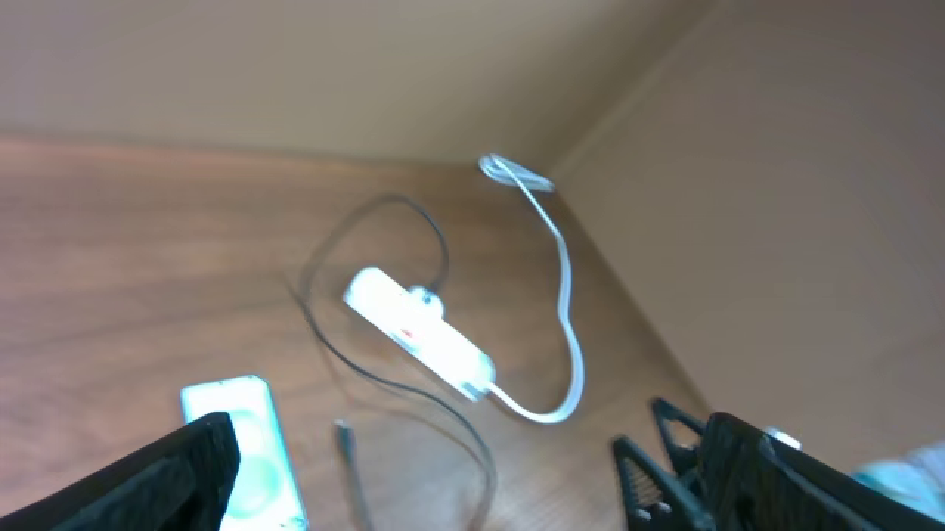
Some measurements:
The arm's lateral step to align the jaws with the phone at <263, 508> is 0.17 m left.
The approach-axis offset between the TCP and the phone at <263, 508> is 0.19 m.
The gripper, to aim squarely at the phone at <263, 508>, must move in the image down.
